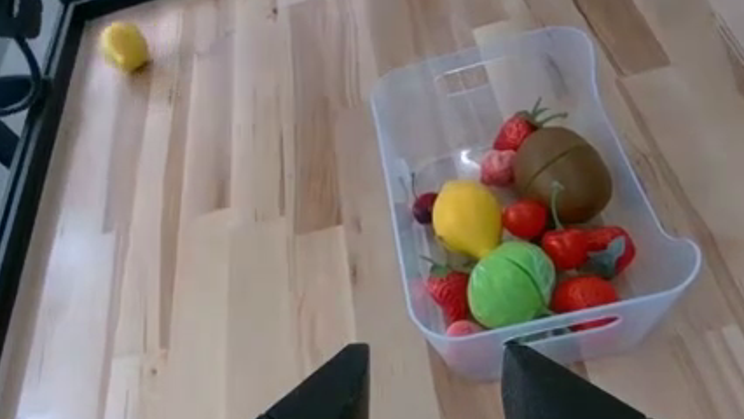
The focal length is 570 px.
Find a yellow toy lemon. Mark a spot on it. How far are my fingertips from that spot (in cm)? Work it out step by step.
Where the fingertips would meet: pixel (448, 375), depth ≈ 11.0 cm
Yellow toy lemon: pixel (124, 44), depth ≈ 54.7 cm
Ahead = object depth − fingertip depth = 54.7 − 11.0 = 43.7 cm
Right of the fingertips ≈ -27.4 cm
Down from the fingertips ≈ -24.5 cm
Total distance = √(ahead² + right² + down²) = √(43.7² + (-27.4)² + (-24.5)²) = 57.1 cm
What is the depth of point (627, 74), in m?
0.420
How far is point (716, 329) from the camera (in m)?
0.314
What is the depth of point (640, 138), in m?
0.389
